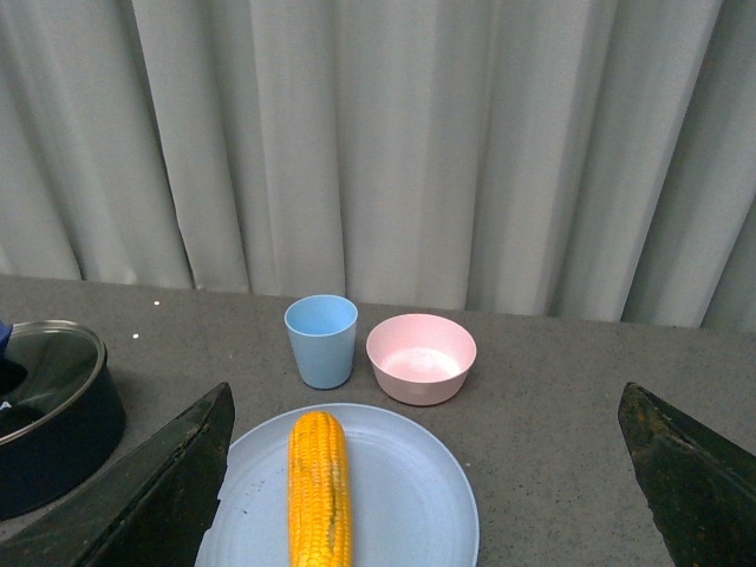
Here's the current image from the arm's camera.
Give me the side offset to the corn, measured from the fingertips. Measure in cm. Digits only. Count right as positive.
-5.5
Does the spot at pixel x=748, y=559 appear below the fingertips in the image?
yes
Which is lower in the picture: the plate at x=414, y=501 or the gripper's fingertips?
the plate at x=414, y=501
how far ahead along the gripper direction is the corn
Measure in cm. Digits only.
17.2
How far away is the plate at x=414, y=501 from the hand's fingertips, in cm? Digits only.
33.0
